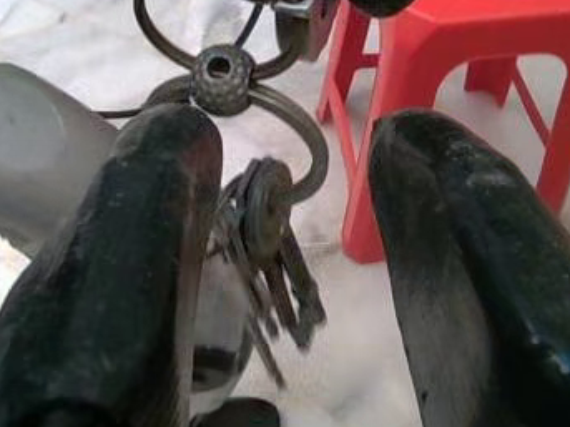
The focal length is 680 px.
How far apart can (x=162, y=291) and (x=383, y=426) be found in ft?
2.815

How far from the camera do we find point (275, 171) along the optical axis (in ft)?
0.396

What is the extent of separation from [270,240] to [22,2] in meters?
1.363

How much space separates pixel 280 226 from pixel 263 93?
0.031 metres

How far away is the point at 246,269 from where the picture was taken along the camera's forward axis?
0.128 m

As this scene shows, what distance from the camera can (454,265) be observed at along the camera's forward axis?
68 millimetres

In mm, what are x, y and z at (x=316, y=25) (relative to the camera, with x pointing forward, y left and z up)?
(101, -5, 29)

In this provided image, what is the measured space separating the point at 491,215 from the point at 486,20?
2.209 feet

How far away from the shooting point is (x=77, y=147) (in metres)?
0.345

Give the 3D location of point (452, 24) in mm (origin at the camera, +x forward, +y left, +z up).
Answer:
(680, -177, 200)

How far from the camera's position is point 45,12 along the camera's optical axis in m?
1.279

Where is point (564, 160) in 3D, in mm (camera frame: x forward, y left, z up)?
(853, -361, 70)

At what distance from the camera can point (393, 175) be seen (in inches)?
3.53

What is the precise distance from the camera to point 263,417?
0.846 meters

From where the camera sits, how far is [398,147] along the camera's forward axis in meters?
0.087

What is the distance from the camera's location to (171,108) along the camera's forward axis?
9.7cm
